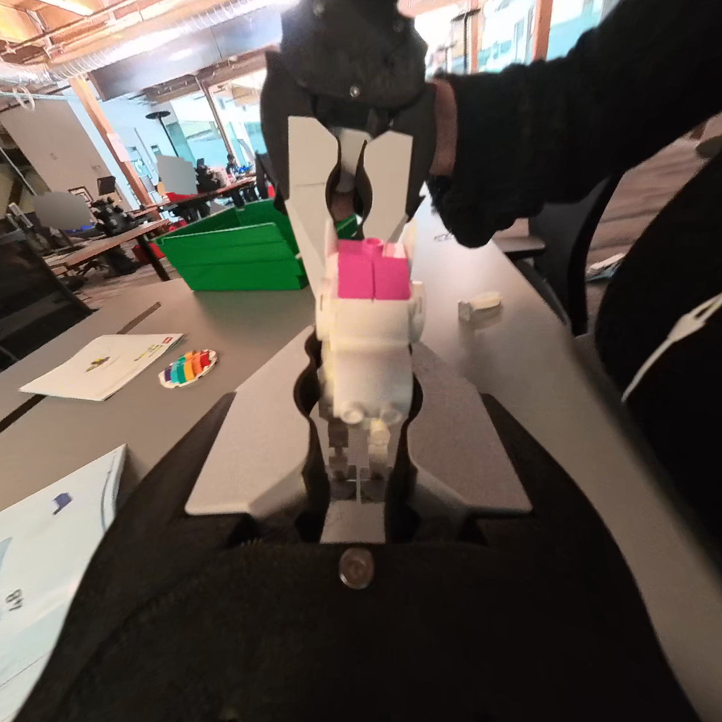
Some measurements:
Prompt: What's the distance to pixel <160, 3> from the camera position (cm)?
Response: 416.0 centimetres

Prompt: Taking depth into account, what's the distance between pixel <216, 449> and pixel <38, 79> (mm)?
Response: 7988 millimetres

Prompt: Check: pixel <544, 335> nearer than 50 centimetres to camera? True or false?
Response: True

